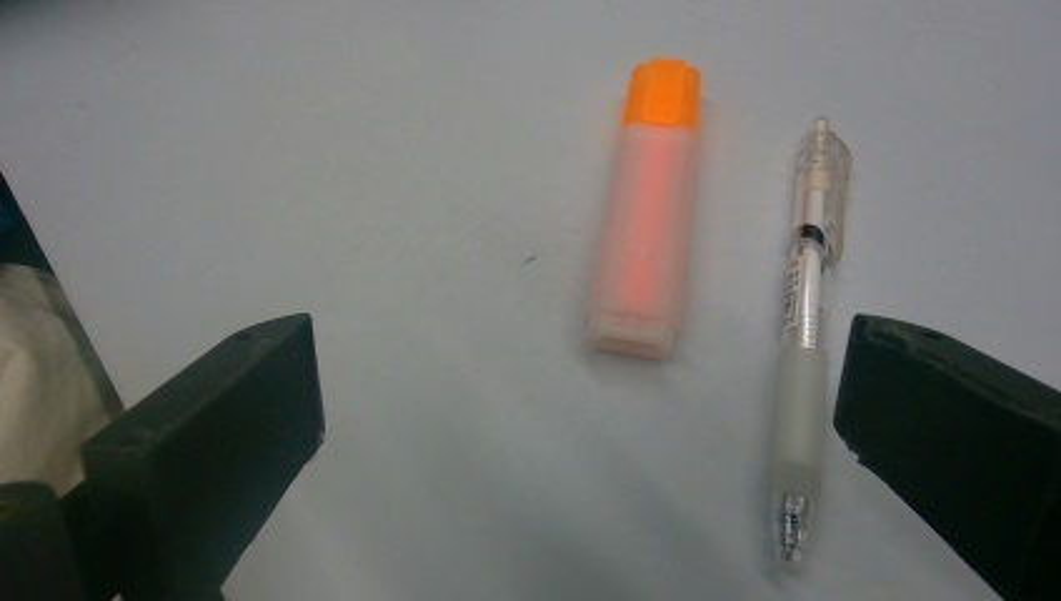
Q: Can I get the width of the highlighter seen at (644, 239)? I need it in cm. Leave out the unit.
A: 2.6
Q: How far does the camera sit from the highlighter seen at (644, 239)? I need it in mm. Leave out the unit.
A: 156
